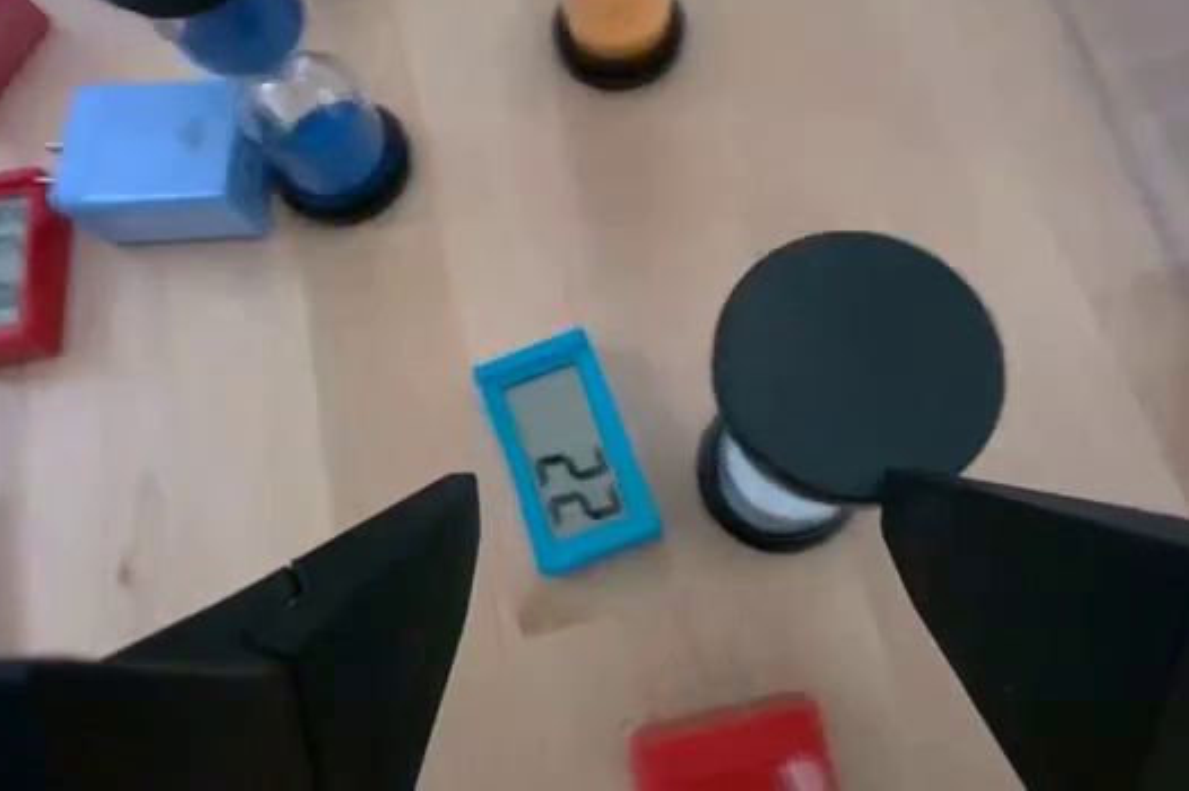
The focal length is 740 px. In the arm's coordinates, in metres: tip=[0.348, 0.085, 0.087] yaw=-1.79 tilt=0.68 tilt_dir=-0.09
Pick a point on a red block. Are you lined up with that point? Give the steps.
Red block: pixel (738, 744)
Spot straight below the gripper: (694, 557)
Error right in the picture ~ 0.009 m
Error up in the picture ~ -0.044 m
Picture right, in the arm's axes = (cos(yaw), sin(yaw)) = (cos(-1.79), sin(-1.79)) = (-0.217, -0.976)
Picture up, in the arm's axes = (-sin(yaw), cos(yaw)) = (0.976, -0.217)
Move = error right * picture right + error up * picture up = 0.009 * (-0.217, -0.976) + (-0.044) * (0.976, -0.217) = (-0.045, 0.001) m
Goal = tip + move = (0.348, 0.085) + (-0.045, 0.001) = (0.303, 0.086) m
Distance to move = sqrt((-0.045)**2 + 0.001**2) = 0.045 m
Lined up (within 0.02 m)? 0.045 >= 0.02, so no
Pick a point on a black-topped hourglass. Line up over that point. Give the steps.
Black-topped hourglass: pixel (855, 374)
Spot straight below the gripper: (694, 557)
Error right in the picture ~ 0.027 m
Error up in the picture ~ 0.021 m
Picture right, in the arm's axes = (cos(yaw), sin(yaw)) = (cos(-1.79), sin(-1.79)) = (-0.217, -0.976)
Picture up, in the arm's axes = (-sin(yaw), cos(yaw)) = (0.976, -0.217)
Move = error right * picture right + error up * picture up = 0.027 * (-0.217, -0.976) + 0.021 * (0.976, -0.217) = (0.015, -0.031) m
Goal = tip + move = (0.348, 0.085) + (0.015, -0.031) = (0.363, 0.054) m
Distance to move = sqrt(0.015**2 + (-0.031)**2) = 0.034 m
Lined up before moving (within 0.02 m)? 0.034 >= 0.02, so no
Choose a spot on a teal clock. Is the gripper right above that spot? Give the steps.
Teal clock: pixel (563, 484)
Spot straight below the gripper: (694, 557)
Error right in the picture ~ -0.035 m
Error up in the picture ~ 0.018 m
Picture right, in the arm's axes = (cos(yaw), sin(yaw)) = (cos(-1.79), sin(-1.79)) = (-0.217, -0.976)
Picture up, in the arm's axes = (-sin(yaw), cos(yaw)) = (0.976, -0.217)
Move = error right * picture right + error up * picture up = -0.035 * (-0.217, -0.976) + 0.018 * (0.976, -0.217) = (0.025, 0.030) m
Goal = tip + move = (0.348, 0.085) + (0.025, 0.030) = (0.373, 0.115) m
Distance to move = sqrt(0.025**2 + 0.030**2) = 0.039 m
Lined up (within 0.02 m)? 0.039 >= 0.02, so no
